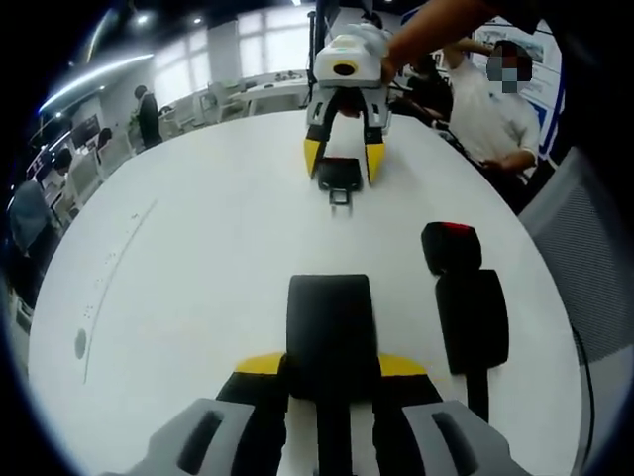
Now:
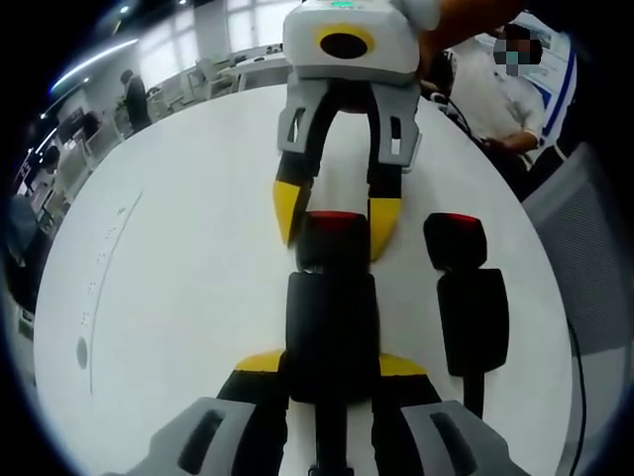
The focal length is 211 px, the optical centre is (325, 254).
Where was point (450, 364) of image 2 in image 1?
[451, 363]
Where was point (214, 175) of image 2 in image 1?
[226, 188]
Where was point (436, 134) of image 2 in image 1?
[431, 152]
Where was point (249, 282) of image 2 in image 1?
[255, 283]
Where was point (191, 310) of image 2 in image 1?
[197, 307]
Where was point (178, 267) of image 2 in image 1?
[187, 268]
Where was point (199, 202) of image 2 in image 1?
[211, 212]
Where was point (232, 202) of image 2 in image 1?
[242, 213]
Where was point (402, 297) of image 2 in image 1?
[401, 299]
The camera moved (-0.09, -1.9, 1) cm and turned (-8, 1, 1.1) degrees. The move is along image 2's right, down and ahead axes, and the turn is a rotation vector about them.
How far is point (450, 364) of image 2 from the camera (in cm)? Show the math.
Same point in image 1: (451, 363)
Lens distortion: too large to triangulate
Depth ≈ 11.2 cm
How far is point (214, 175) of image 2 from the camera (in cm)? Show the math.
Same point in image 1: (226, 188)
Lens distortion: too large to triangulate
Depth ≈ 21.4 cm
